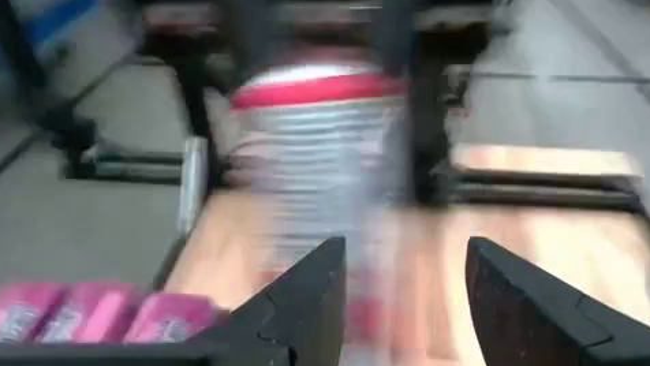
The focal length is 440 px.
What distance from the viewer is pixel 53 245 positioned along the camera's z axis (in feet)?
6.018

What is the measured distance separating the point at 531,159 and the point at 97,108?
2.688 metres

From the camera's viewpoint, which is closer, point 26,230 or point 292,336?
point 292,336

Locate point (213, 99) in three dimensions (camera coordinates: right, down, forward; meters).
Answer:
(-0.171, -0.131, 0.708)

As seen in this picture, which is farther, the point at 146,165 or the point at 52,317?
the point at 146,165

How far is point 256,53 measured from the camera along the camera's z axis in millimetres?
185

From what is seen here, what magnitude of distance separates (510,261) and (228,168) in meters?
0.749

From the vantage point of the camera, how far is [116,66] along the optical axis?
3321 millimetres

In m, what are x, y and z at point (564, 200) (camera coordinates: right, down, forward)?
(0.420, 0.030, 0.741)

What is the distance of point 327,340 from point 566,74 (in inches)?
144.58

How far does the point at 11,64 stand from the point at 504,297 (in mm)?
792

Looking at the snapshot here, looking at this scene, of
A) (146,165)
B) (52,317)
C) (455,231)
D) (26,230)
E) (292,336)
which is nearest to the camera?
(292,336)

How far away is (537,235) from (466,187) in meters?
0.145

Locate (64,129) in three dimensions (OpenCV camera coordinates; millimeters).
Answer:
(-415, -87, 745)

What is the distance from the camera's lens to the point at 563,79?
3.139 meters

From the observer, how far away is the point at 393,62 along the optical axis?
0.616 ft

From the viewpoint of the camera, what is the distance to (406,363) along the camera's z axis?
0.532 meters

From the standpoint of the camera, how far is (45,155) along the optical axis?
7.776 feet

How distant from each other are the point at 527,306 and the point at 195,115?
0.687 metres

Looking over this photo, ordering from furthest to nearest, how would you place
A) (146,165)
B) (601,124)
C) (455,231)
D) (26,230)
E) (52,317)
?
(601,124)
(26,230)
(146,165)
(455,231)
(52,317)

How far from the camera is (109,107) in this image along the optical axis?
2.829 metres

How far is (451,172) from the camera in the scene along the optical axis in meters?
0.815
